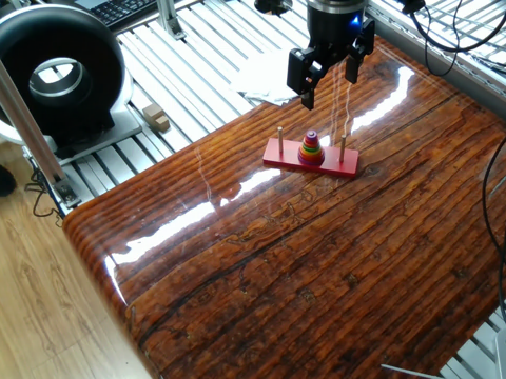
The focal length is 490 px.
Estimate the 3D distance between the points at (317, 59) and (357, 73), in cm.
10.2
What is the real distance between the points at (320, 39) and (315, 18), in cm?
2.8
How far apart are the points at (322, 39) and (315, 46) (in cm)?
1.6
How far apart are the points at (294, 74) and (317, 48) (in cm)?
4.5
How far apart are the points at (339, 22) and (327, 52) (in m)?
0.058
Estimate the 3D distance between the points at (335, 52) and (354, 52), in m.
0.045
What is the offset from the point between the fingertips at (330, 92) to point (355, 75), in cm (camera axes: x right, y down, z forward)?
3.9, -2.6, 0.0
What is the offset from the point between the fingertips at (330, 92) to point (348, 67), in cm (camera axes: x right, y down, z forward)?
2.8, -3.8, 0.5
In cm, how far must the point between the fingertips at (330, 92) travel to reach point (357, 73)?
5.1
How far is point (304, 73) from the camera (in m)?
0.652
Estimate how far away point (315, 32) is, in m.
0.631
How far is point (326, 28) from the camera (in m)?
0.618
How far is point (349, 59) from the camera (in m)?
0.737
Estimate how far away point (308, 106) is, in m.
0.719
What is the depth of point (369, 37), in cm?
70.3
